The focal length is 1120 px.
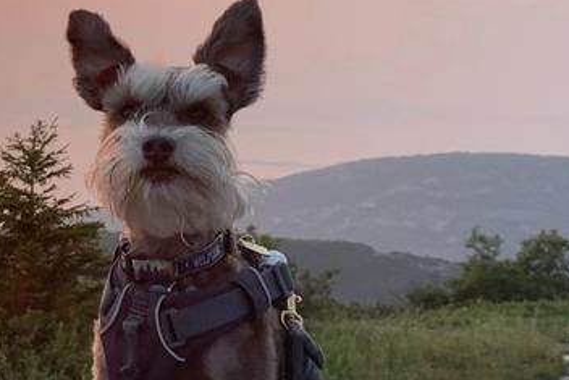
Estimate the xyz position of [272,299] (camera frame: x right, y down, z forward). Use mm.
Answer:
(-48, 438, 4477)

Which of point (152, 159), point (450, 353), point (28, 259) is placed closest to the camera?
point (152, 159)

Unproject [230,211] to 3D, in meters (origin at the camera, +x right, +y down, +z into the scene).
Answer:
(-0.21, 0.08, 4.38)

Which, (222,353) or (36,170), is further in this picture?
(36,170)

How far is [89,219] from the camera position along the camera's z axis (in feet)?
55.4

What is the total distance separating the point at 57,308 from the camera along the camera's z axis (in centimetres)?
1636

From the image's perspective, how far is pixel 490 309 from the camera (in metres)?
32.8

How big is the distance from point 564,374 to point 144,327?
16952 mm

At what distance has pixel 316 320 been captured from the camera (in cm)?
2614

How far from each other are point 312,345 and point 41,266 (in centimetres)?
1243

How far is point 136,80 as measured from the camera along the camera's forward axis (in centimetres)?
441

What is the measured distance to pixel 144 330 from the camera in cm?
425

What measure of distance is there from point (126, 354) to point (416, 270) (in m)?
71.7

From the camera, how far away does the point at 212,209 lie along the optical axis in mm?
4291

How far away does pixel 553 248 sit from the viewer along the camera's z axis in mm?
39902

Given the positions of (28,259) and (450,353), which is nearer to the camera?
(28,259)

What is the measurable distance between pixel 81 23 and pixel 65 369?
1085 centimetres

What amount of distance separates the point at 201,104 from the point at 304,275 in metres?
27.7

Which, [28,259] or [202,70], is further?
[28,259]

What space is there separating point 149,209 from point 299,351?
0.86 metres

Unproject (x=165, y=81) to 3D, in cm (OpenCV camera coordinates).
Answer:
(-46, -42, 439)

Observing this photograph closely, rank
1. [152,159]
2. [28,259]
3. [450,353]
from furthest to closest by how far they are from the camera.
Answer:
[450,353], [28,259], [152,159]

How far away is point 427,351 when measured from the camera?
20.5m
